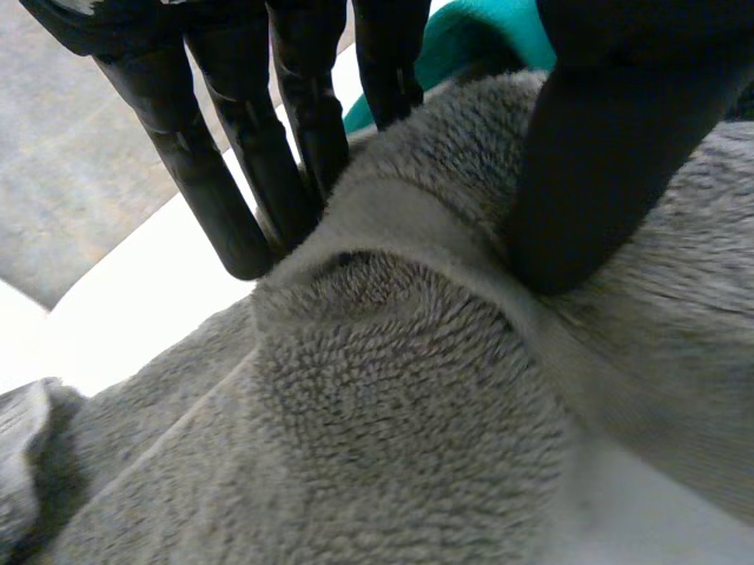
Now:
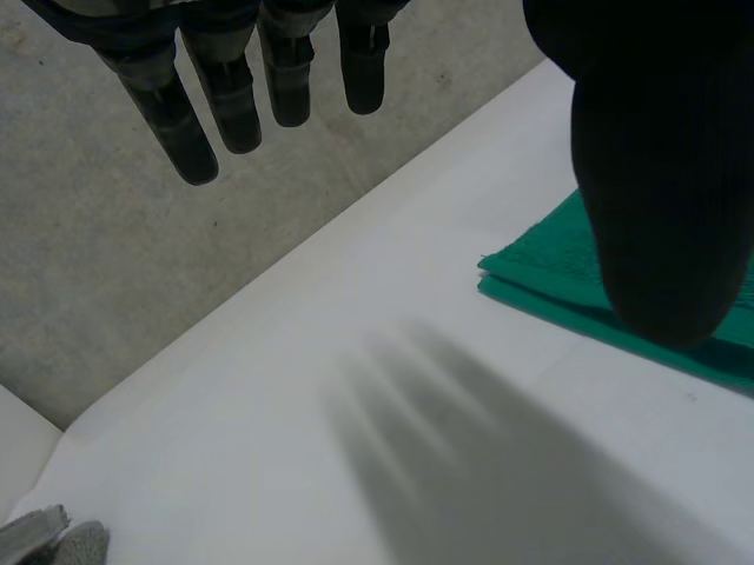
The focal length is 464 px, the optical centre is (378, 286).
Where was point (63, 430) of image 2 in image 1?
[50, 308]
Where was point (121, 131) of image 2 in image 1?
out of view
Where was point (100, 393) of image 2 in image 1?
[88, 265]
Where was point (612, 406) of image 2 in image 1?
out of view
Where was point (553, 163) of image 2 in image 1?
out of view
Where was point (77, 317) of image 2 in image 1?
[45, 166]
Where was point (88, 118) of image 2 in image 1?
out of view
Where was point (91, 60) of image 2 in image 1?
out of view
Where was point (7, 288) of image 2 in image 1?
out of view
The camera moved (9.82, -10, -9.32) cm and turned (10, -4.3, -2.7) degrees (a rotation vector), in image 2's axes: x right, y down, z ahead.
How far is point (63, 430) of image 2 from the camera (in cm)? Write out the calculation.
Same point in image 1: (50, 308)
Lens distortion: small
Corrected for the turn = (50, 308) rotated by (-10, 4.3, 2.7) degrees = (91, 373)
Parallax in y = 373 − 430 = -57 px
Pixels from centre = 373 − 286 = 87 px
Depth = (focal length × move down − pixels from centre × move ahead) / parallax = (464 × (-10) − 87 × (-9.32)) / (-57) = (-4640 − (-810.84)) / (-57) = -3829.16 / (-57) = 67.2 cm
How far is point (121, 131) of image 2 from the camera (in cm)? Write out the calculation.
Same point in image 1: out of view, so can't triangulate
Estimated depth ≈ 60.7 cm
